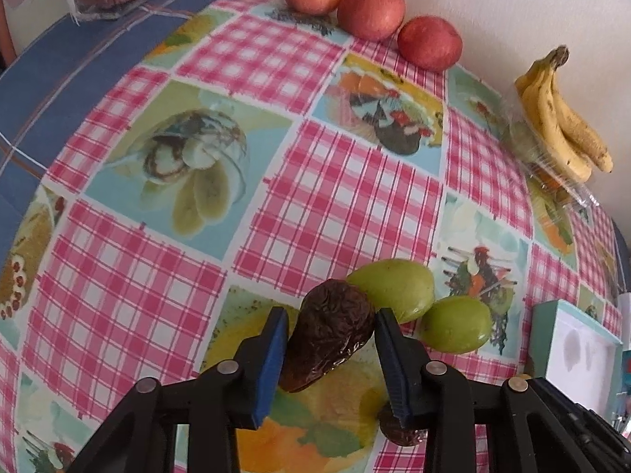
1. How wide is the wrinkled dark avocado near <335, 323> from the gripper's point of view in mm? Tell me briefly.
Maybe 26mm.
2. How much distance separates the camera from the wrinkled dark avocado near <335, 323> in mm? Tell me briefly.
Around 103mm.
